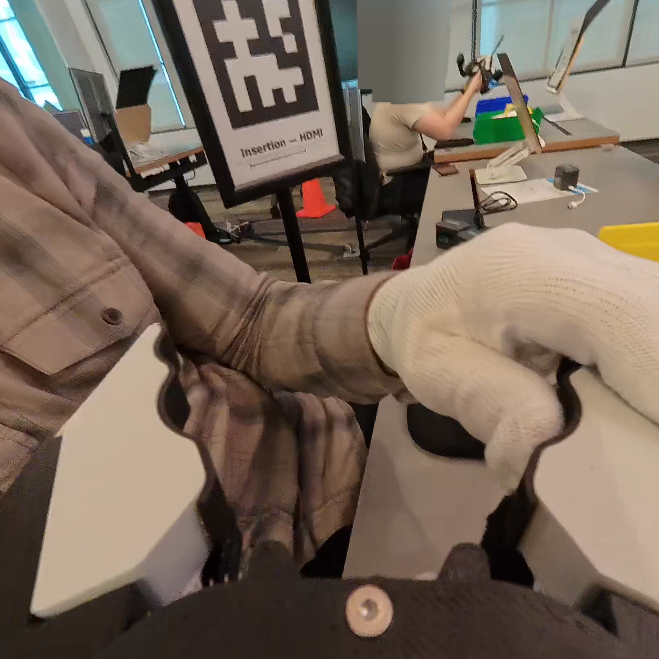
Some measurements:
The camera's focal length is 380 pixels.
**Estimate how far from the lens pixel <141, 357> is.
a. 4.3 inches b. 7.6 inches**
a

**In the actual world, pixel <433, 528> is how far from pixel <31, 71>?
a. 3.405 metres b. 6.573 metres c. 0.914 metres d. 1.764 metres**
b

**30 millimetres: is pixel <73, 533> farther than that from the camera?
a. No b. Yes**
b

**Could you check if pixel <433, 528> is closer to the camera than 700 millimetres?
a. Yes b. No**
a

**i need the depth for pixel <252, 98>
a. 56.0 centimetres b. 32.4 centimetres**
a

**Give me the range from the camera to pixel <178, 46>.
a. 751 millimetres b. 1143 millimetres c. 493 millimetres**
c

